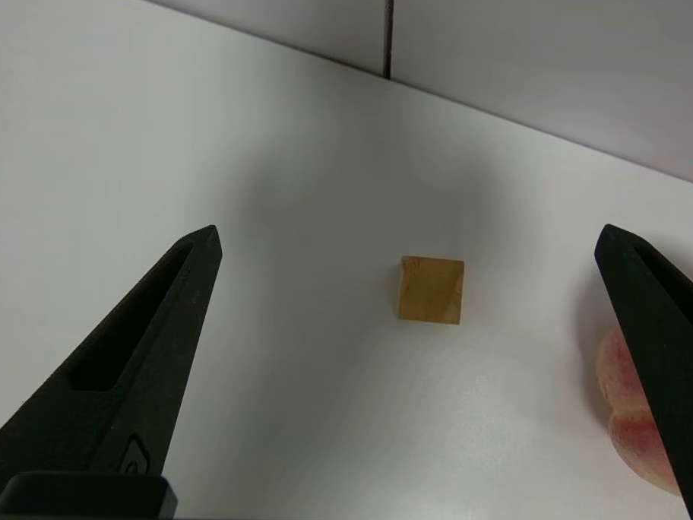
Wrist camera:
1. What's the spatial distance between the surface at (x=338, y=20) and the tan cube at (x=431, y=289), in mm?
121 millimeters
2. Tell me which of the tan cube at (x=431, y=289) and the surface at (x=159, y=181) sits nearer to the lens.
the tan cube at (x=431, y=289)
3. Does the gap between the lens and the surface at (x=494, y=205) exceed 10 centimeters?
yes
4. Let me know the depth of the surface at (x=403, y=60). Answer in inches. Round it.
9 inches
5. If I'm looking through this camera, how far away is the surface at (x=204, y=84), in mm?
244 millimeters
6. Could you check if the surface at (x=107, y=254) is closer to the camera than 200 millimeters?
no
